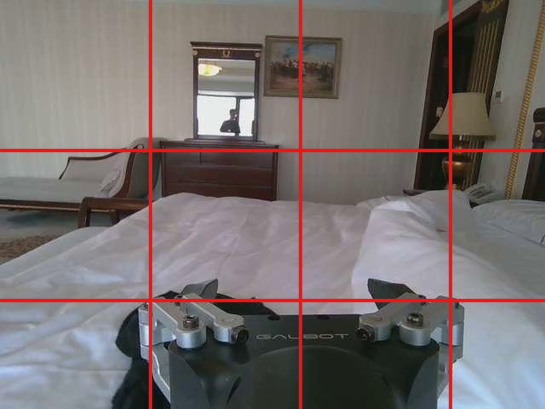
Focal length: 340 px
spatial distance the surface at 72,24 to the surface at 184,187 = 2.07 meters
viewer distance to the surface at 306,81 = 3.52 meters
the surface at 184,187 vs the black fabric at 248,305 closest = The black fabric at 248,305
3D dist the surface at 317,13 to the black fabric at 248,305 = 3.50 meters
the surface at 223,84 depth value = 3.51 meters
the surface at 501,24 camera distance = 2.35 meters
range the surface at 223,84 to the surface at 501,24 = 2.42 meters
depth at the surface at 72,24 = 3.42 meters
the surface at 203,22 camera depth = 3.40 meters
